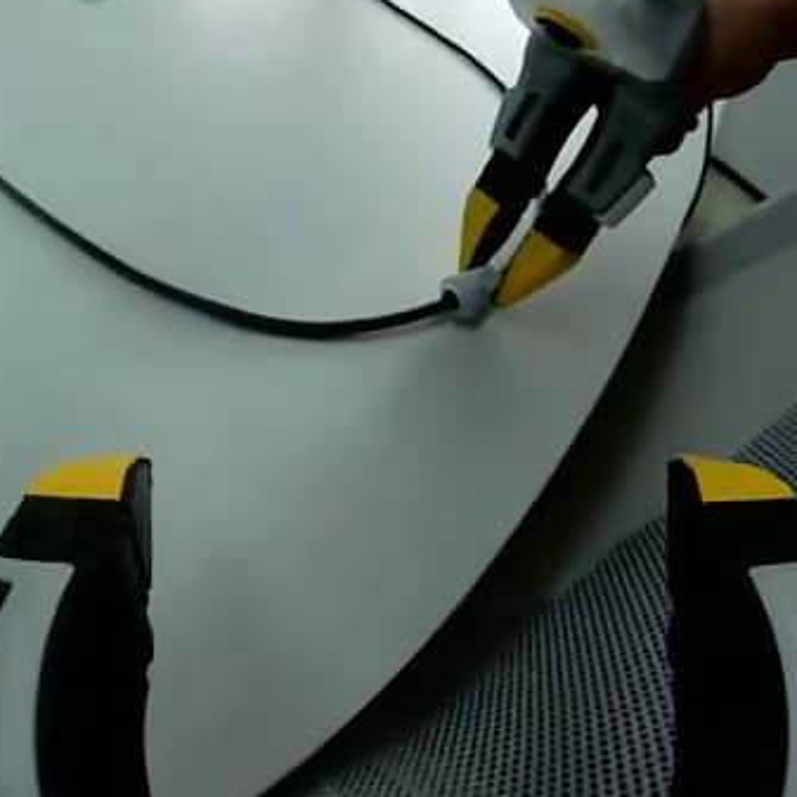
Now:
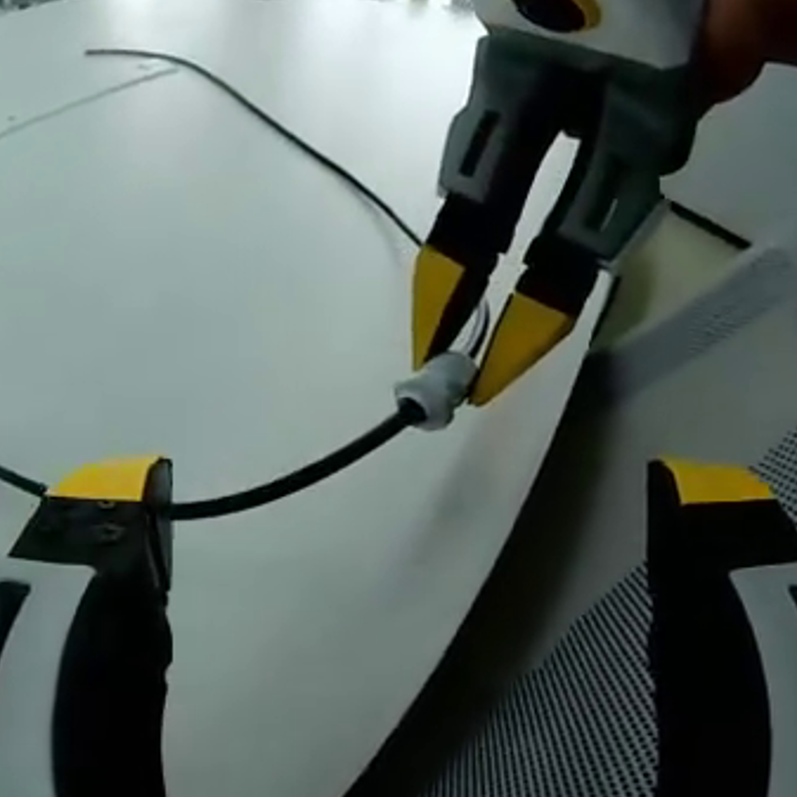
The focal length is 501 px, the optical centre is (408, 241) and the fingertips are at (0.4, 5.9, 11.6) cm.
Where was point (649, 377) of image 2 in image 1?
[727, 272]
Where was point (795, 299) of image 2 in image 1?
out of view
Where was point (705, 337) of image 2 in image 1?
[782, 239]
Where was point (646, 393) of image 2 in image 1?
[724, 288]
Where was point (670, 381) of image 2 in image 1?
[748, 279]
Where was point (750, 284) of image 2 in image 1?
out of view
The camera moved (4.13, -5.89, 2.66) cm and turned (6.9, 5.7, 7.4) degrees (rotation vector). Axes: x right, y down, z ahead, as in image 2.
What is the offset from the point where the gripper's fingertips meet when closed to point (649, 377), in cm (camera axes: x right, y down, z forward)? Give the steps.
Same point in image 1: (727, 272)
Lens distortion: too large to triangulate
Depth: about 29.8 cm
Right of the camera: about 16.1 cm
Down from the camera: about 9.0 cm
From the fingertips = (right, down, depth) - fingertips = (16.1, 9.0, 29.8) - (0.4, 5.9, 11.6) = (15.7, 3.1, 18.2) cm
Would the fingertips close on that exact spot? no
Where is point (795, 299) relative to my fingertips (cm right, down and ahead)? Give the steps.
Same point in image 1: out of view, so can't triangulate
Depth: about 21.6 cm
Right of the camera: about 21.5 cm
Down from the camera: about 3.2 cm
From the fingertips = (right, down, depth) - fingertips = (21.5, 3.2, 21.6) - (0.4, 5.9, 11.6) = (21.1, -2.7, 10.0) cm
Would the fingertips close on that exact spot? no
